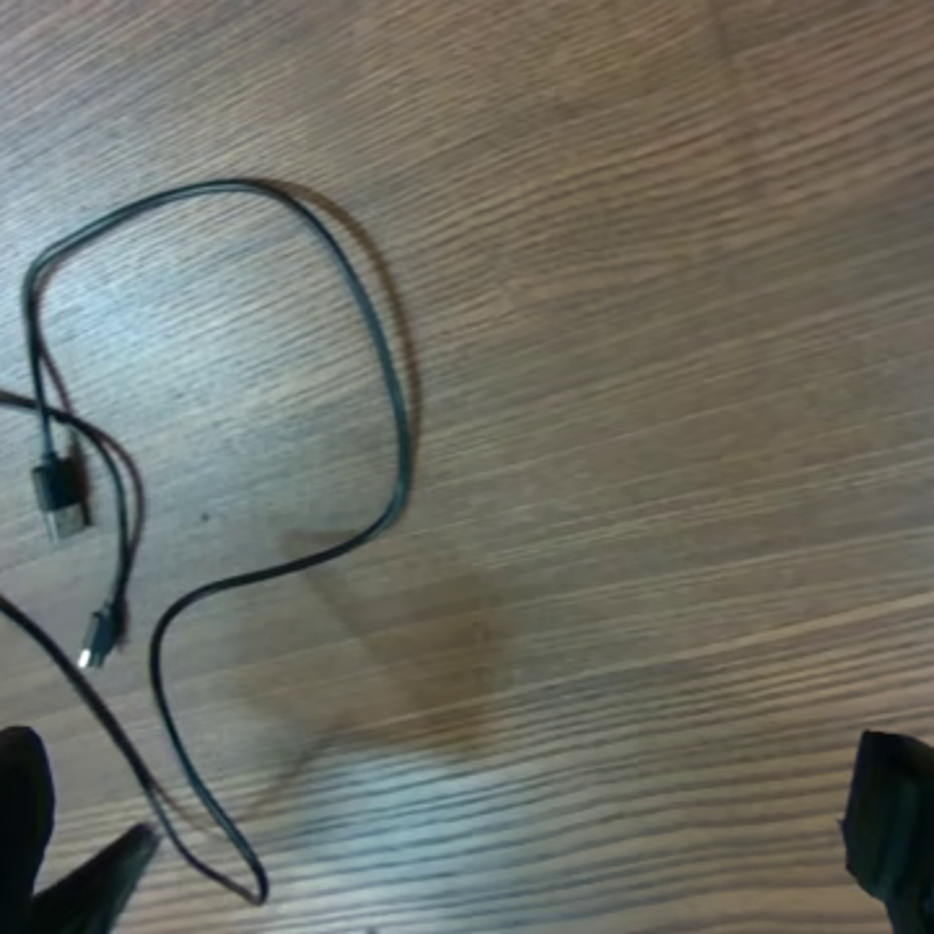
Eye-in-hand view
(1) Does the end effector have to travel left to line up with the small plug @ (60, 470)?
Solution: yes
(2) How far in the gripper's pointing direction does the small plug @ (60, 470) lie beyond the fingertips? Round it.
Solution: ~20 centimetres
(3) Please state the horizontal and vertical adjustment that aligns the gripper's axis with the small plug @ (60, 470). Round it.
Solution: 15 centimetres left and 6 centimetres down
